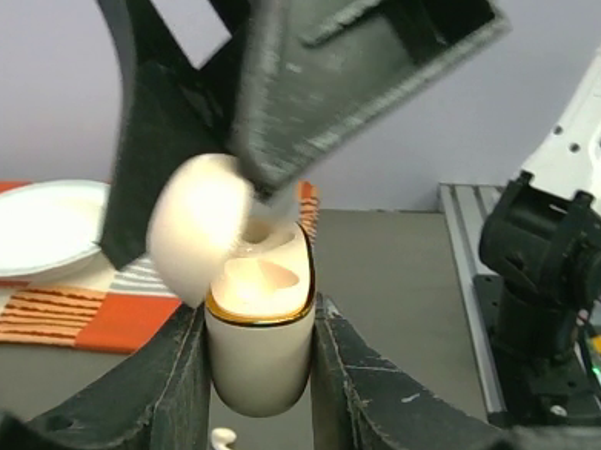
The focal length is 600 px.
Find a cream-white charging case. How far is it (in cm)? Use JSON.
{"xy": [223, 257], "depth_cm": 11.6}
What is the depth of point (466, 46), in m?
0.15
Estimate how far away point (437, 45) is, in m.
0.16
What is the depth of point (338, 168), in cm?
80.0
